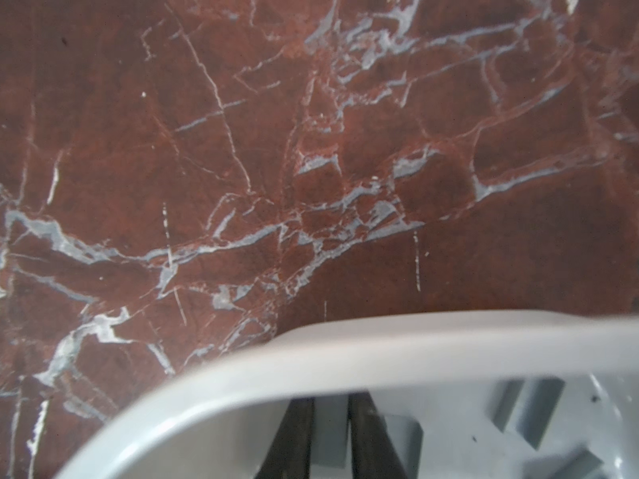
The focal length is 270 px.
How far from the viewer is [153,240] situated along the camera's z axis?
0.106 m

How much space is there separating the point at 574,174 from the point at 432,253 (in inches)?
2.32

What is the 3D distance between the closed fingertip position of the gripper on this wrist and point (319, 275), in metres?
0.039

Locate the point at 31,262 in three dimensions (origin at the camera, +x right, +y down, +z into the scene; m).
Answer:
(-0.112, 0.008, 0.108)

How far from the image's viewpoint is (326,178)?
10.2cm

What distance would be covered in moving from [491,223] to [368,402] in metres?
0.073

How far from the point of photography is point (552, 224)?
0.097 metres

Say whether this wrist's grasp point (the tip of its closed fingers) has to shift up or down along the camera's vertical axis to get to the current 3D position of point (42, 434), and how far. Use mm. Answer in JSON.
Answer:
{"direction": "down", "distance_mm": 19}

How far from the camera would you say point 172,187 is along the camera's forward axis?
0.106 metres

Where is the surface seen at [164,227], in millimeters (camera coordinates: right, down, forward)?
(-59, -4, 106)

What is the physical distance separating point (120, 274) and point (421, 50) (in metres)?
0.140

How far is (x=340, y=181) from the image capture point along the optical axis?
0.102 m

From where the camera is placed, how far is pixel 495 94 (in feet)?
0.327

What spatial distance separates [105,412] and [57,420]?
0.019 metres

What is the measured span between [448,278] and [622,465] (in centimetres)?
8.2

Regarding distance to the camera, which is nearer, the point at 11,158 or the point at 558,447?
the point at 558,447

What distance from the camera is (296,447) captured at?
65mm

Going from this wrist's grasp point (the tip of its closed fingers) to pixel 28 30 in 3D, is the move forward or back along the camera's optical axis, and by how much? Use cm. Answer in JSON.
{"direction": "forward", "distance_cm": 1.8}

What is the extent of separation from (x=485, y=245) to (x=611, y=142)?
5.9cm

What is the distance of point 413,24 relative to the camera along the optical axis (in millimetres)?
102

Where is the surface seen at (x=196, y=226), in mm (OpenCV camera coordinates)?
(-47, -5, 105)

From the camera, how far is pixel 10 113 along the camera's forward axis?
0.111m

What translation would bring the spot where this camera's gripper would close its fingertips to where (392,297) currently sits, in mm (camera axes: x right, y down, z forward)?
(25, -31, 5)
